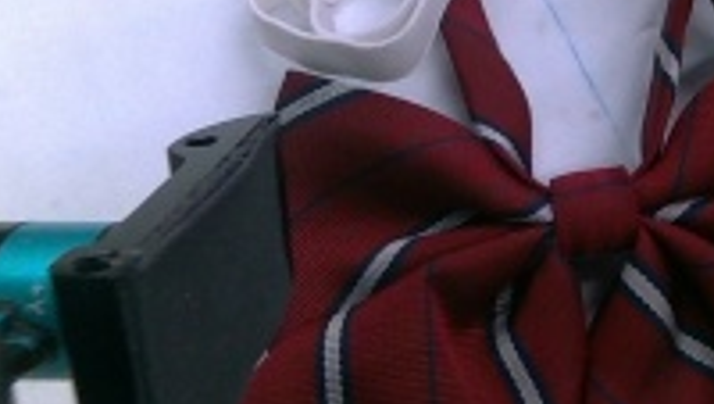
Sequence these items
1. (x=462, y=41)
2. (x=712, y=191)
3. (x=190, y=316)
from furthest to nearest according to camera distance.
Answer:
(x=462, y=41) > (x=712, y=191) > (x=190, y=316)

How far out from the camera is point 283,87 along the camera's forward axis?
158 millimetres

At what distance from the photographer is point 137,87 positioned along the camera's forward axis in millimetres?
175

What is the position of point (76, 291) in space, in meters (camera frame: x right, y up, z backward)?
(-0.023, -0.007, -0.070)

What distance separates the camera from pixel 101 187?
0.562 feet

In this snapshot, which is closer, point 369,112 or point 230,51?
point 369,112

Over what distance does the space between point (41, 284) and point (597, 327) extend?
0.10 m

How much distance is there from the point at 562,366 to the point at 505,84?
0.06 m

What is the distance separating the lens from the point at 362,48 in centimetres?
14.7

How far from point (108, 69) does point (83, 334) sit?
0.12 metres

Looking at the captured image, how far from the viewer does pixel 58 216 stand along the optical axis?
17.1cm

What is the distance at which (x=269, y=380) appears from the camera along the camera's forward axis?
148 millimetres

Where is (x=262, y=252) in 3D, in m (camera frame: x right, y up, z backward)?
(-0.011, -0.006, -0.096)

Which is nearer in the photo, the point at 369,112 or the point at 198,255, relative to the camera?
the point at 198,255

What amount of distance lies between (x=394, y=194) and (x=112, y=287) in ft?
0.29

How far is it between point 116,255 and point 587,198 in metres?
0.09

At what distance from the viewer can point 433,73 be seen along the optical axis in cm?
16.6

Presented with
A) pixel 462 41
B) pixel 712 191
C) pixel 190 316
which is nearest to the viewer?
pixel 190 316

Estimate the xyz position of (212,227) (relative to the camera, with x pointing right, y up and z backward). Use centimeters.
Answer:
(-1.4, -0.2, -8.3)

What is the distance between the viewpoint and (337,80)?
157mm

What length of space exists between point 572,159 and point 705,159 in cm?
3.1

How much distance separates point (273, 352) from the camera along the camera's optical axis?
0.489 feet

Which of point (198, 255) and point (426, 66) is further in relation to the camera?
point (426, 66)
